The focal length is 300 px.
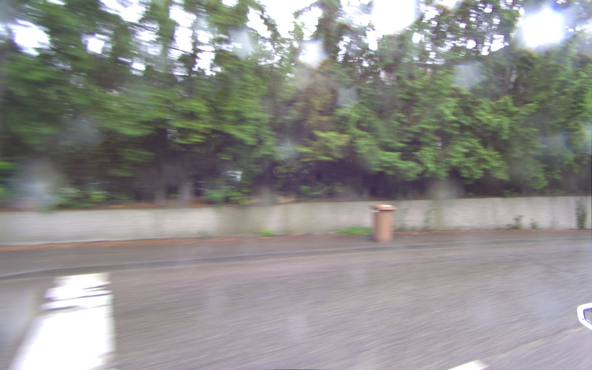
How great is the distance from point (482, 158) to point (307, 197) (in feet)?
20.1

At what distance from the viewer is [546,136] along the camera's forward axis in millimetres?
10397

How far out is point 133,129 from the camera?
609 cm

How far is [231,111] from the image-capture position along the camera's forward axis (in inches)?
280

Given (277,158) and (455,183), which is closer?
(277,158)

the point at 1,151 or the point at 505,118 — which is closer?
the point at 1,151

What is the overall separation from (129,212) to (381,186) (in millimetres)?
7528

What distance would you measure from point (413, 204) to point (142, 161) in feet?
27.4

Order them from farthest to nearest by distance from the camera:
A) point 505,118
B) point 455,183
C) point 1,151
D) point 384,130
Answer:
point 455,183, point 505,118, point 384,130, point 1,151

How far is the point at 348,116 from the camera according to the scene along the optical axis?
7.90 m

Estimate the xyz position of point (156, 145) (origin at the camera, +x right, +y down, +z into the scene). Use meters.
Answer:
(-3.42, -0.97, 7.33)

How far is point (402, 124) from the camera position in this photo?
357 inches

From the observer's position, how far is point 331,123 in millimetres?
8187

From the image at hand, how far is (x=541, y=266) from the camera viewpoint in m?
6.20

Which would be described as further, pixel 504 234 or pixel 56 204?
pixel 504 234

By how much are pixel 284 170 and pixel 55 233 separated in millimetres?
5261

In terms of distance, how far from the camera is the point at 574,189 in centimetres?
1355

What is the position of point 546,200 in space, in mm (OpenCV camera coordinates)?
(10422, 550, 12752)

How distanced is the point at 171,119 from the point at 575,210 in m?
16.3

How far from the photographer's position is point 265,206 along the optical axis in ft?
27.1

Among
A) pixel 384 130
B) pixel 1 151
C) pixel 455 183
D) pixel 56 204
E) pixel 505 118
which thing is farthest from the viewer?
pixel 455 183

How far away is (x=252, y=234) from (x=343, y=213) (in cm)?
290

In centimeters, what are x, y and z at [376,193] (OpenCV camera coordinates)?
(272, 20, 1050)
